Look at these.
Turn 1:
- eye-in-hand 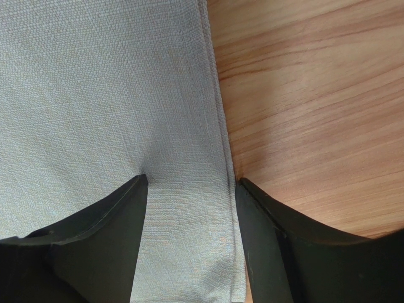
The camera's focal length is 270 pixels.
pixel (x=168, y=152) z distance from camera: 0.14 meters
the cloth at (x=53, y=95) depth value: 0.13 meters
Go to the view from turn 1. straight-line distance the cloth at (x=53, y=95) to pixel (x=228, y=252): 0.14 meters
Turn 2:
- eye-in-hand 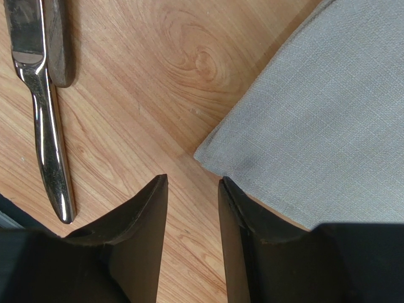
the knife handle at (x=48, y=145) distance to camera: 0.16 meters
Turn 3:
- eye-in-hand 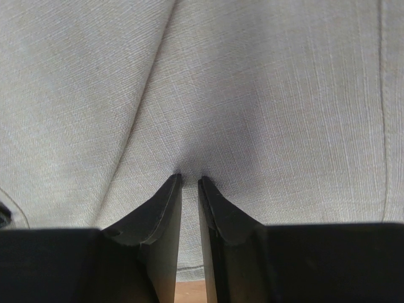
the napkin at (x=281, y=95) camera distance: 0.12 meters
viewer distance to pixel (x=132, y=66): 0.12 meters
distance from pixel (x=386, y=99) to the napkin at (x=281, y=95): 0.04 meters
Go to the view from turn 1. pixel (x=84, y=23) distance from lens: 0.11 meters
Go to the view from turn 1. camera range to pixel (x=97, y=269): 0.07 meters
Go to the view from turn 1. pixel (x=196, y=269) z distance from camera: 0.19 meters
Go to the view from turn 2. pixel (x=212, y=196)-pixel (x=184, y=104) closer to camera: pixel (x=184, y=104)
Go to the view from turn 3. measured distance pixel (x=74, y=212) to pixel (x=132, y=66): 0.11 meters
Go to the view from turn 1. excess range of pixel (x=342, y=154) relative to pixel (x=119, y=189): 0.02 meters
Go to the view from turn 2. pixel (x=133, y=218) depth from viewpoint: 0.09 meters
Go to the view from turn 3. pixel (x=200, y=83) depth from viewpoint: 0.12 meters
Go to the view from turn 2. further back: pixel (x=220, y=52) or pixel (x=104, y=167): pixel (x=104, y=167)
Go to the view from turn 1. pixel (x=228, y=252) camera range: 0.18 meters
